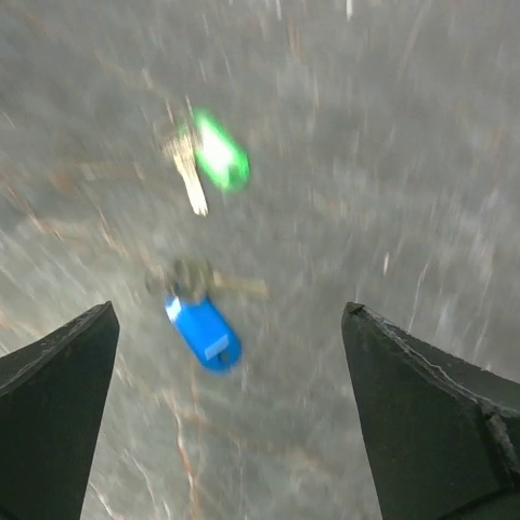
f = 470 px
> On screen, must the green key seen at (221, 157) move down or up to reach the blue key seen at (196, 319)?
down
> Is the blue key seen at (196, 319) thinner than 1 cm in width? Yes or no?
no
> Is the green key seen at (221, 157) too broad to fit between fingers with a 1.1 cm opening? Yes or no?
yes
